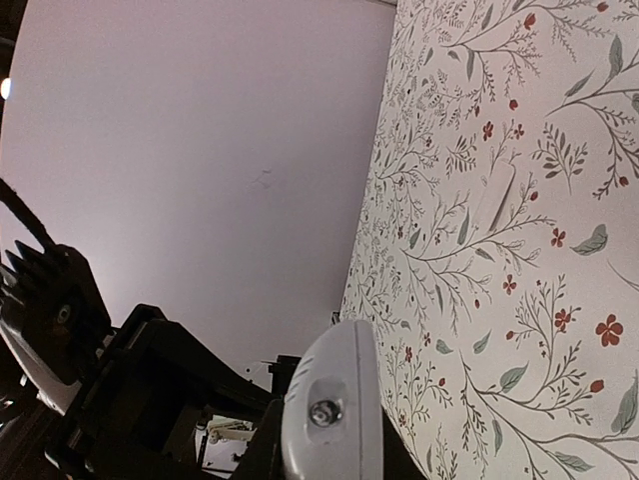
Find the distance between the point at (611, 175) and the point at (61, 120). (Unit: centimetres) Around 92.3 cm.
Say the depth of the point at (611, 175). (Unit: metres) Around 0.135 m.
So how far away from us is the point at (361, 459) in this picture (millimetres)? Around 48 mm.
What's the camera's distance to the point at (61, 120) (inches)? Around 23.7 in.
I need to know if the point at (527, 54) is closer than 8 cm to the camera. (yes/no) No.
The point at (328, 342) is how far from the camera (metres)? Around 0.065 m.
